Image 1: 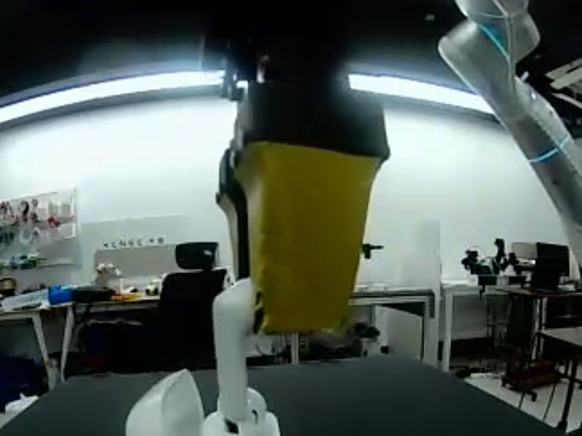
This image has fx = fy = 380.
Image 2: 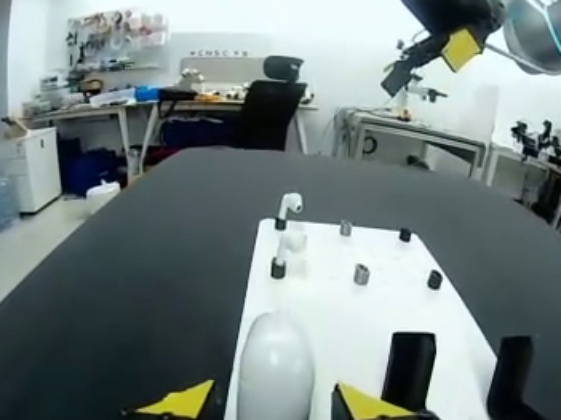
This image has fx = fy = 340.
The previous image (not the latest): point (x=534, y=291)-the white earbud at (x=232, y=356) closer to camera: white earbud at (x=232, y=356)
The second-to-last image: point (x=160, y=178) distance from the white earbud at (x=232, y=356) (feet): 11
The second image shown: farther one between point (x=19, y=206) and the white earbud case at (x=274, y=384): point (x=19, y=206)
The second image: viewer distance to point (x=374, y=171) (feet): 2
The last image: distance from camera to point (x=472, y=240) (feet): 1
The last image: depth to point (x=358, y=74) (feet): 9
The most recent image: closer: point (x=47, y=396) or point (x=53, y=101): point (x=47, y=396)
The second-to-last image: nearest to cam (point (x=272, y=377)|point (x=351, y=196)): point (x=351, y=196)
